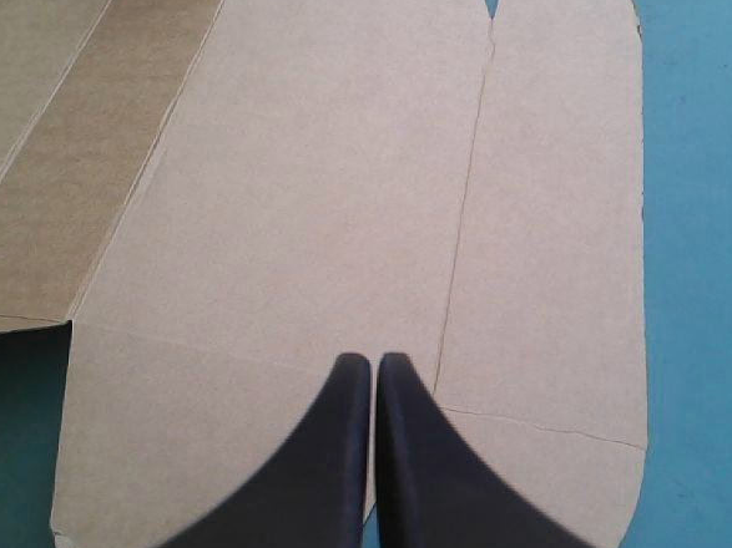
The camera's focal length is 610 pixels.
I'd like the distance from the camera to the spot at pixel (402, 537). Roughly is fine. Approximately 0.07m
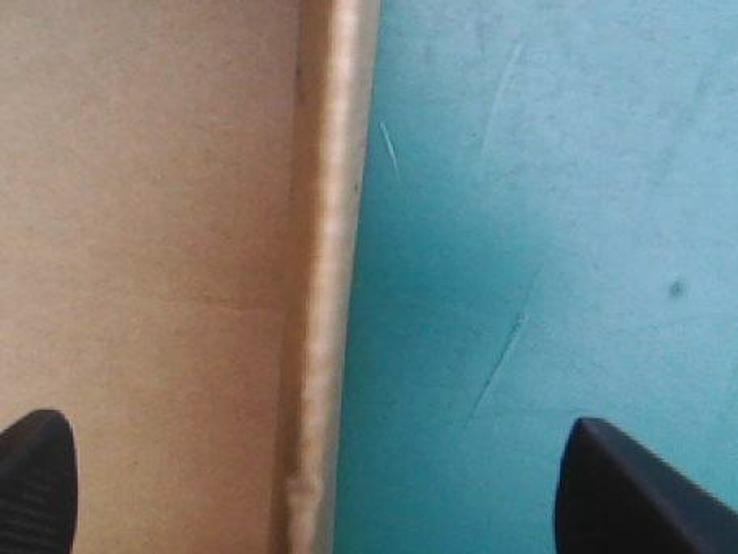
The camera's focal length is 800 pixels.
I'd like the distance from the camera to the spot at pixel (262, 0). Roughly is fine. Approximately 0.18m
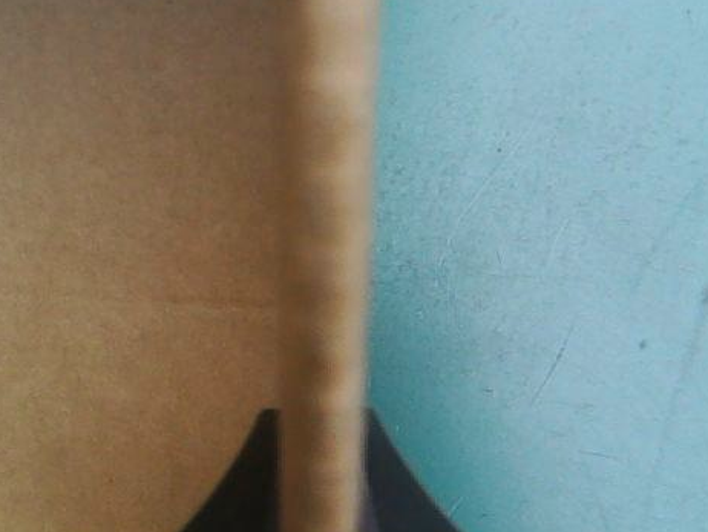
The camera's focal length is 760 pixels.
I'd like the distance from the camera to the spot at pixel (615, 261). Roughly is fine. Approximately 0.37m
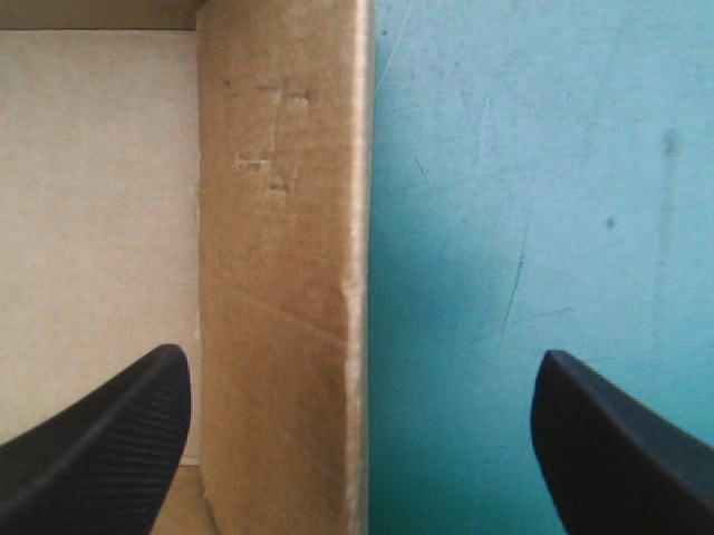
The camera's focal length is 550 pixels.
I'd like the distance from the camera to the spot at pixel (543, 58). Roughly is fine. Approximately 0.21m
